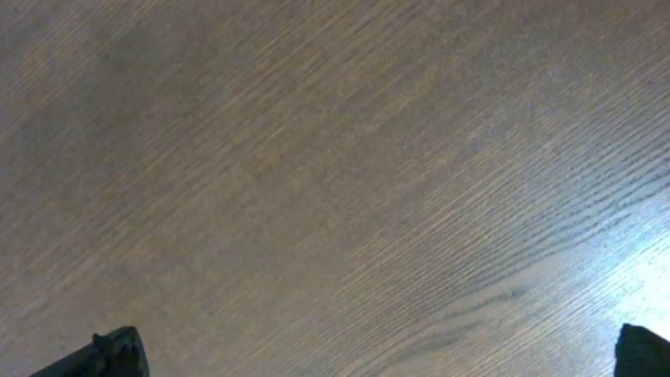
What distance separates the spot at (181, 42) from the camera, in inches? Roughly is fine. ~11 in
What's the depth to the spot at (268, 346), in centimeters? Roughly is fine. ~30 cm
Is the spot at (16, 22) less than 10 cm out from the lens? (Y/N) N
